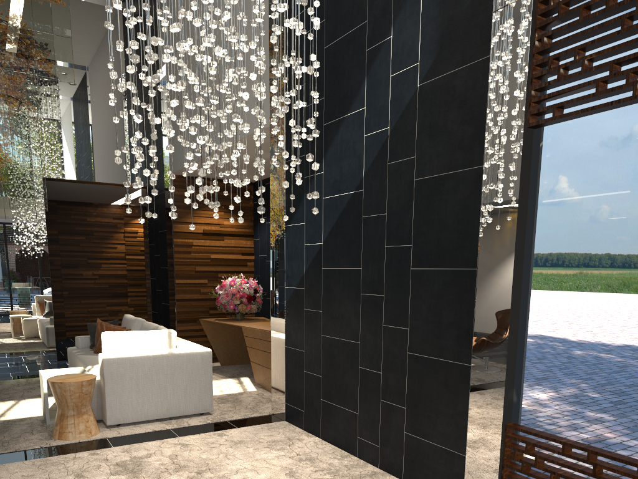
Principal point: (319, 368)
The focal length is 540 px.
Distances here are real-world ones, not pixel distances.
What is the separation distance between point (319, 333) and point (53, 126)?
20.5ft

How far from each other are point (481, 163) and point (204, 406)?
3.51m

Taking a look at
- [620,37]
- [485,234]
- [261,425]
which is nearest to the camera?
[620,37]

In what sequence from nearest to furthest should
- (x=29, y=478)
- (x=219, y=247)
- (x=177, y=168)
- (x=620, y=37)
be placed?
(x=620, y=37), (x=29, y=478), (x=177, y=168), (x=219, y=247)

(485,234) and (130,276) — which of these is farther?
(130,276)

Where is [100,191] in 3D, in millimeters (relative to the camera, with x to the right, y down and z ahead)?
(-3843, -3121, 9454)

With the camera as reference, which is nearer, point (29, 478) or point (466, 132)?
point (466, 132)

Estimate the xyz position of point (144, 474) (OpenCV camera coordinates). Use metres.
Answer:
(-1.25, 0.76, 3.86)

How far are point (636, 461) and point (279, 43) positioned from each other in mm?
4425

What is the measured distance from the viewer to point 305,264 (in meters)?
4.68

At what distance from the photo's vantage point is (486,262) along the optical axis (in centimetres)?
299

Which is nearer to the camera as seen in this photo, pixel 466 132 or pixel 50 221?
pixel 466 132

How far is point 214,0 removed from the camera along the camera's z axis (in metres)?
5.86

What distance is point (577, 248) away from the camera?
2528 millimetres

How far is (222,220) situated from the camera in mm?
8215

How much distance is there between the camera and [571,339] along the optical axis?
8.52 feet

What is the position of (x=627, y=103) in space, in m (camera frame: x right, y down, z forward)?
(1.27, -1.09, 2.20)

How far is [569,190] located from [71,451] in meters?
3.97

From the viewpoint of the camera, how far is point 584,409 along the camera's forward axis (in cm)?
257

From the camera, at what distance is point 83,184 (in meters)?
8.77

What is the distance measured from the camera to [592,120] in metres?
2.41

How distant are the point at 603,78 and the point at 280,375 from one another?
3.66m

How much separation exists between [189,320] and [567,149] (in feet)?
21.2
